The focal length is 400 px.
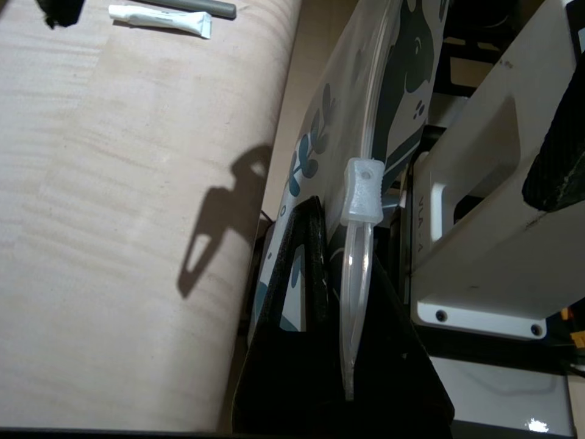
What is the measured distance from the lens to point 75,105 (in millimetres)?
263

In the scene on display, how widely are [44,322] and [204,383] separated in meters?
0.092

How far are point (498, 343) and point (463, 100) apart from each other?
0.940 feet

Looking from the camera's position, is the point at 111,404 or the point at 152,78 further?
the point at 152,78

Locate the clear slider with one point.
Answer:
(362, 192)

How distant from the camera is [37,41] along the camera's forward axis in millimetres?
279

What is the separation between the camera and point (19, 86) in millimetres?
262

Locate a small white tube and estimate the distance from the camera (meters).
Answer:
(161, 20), 0.293 meters

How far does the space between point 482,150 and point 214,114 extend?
0.222 meters

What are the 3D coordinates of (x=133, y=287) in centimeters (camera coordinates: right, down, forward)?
(-9.0, 3.8, 22.3)

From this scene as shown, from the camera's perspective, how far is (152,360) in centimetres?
21.0

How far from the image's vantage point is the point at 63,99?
0.864 feet

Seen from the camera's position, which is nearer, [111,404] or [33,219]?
[111,404]

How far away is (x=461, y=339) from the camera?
377mm

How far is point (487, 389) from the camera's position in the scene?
13.96 inches

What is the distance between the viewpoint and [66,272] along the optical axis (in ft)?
0.724

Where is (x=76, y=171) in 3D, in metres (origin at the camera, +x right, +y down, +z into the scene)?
(-0.134, -0.030, 0.245)

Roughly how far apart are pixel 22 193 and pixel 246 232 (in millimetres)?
137

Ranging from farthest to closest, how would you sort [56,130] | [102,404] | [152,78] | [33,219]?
[152,78] > [56,130] > [33,219] > [102,404]
